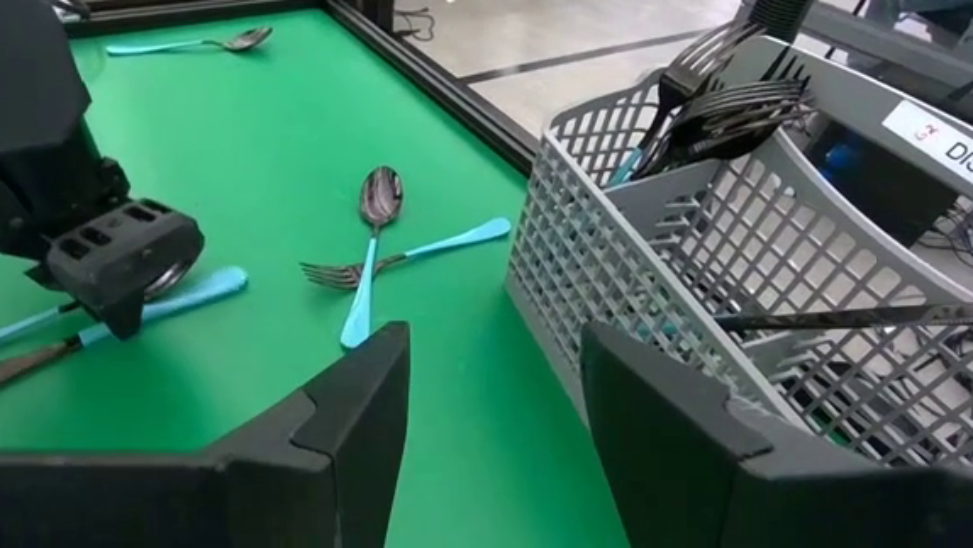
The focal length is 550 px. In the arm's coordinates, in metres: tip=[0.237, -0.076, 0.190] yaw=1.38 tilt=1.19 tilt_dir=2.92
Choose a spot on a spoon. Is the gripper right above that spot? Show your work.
Spoon: at (380, 201)
Going straight down, the gripper lands: below the image
Gap right in the image ~ -0.050 m
Gap up in the image ~ 0.282 m
Image right, in the arm's axes = (cos(yaw), sin(yaw)) = (cos(1.38), sin(1.38)) = (0.190, 0.982)
Image up, in the arm's axes = (-sin(yaw), cos(yaw)) = (-0.982, 0.190)
Move = gap right * image right + gap up * image up = -0.050 * (0.190, 0.982) + 0.282 * (-0.982, 0.190) = (-0.286, 0.004) m
Target = tip + move = (0.237, -0.076) + (-0.286, 0.004) = (-0.049, -0.072) m
Length of the move = sqrt((-0.286)**2 + 0.004**2) = 0.286 m
Lined up (within 0.02 m)? 0.286 >= 0.02, so no
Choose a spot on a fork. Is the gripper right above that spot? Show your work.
Fork: at (339, 274)
Going straight down, the gripper lands: below the image
Gap right in the image ~ -0.072 m
Gap up in the image ~ 0.204 m
Image right, in the arm's axes = (cos(yaw), sin(yaw)) = (cos(1.38), sin(1.38)) = (0.190, 0.982)
Image up, in the arm's axes = (-sin(yaw), cos(yaw)) = (-0.982, 0.190)
Move = gap right * image right + gap up * image up = -0.072 * (0.190, 0.982) + 0.204 * (-0.982, 0.190) = (-0.214, -0.032) m
Target = tip + move = (0.237, -0.076) + (-0.214, -0.032) = (0.023, -0.108) m
Length of the move = sqrt((-0.214)**2 + (-0.032)**2) = 0.216 m
Lined up (within 0.02 m)? 0.216 >= 0.02, so no
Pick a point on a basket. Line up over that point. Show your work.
Basket: at (697, 260)
Going straight down, the gripper lands: below the image
Gap right in the image ~ 0.152 m
Gap up in the image ~ 0.173 m
Image right, in the arm's axes = (cos(yaw), sin(yaw)) = (cos(1.38), sin(1.38)) = (0.190, 0.982)
Image up, in the arm's axes = (-sin(yaw), cos(yaw)) = (-0.982, 0.190)
Move = gap right * image right + gap up * image up = 0.152 * (0.190, 0.982) + 0.173 * (-0.982, 0.190) = (-0.141, 0.182) m
Target = tip + move = (0.237, -0.076) + (-0.141, 0.182) = (0.096, 0.106) m
Length of the move = sqrt((-0.141)**2 + 0.182**2) = 0.230 m
Lined up before the move (within 0.02 m)? 0.230 >= 0.02, so no
